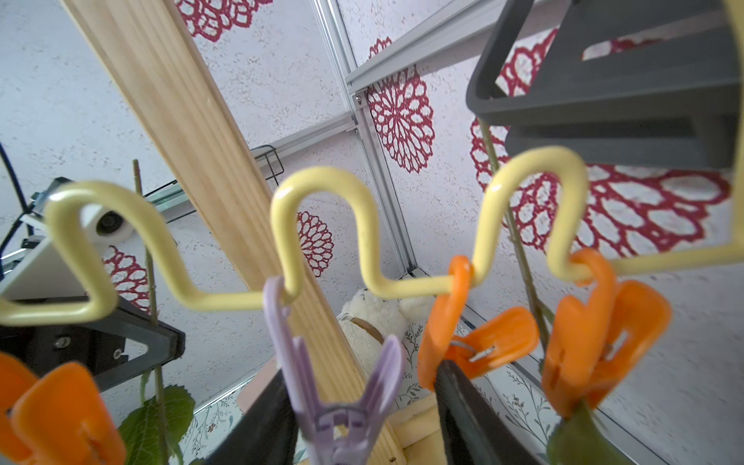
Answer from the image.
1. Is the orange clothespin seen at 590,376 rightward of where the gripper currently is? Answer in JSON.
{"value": true}
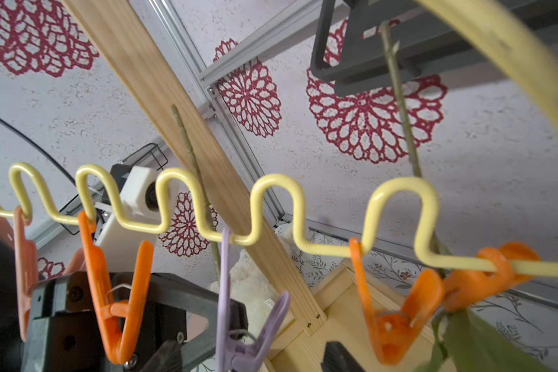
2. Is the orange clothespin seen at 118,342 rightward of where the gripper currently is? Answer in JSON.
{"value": false}
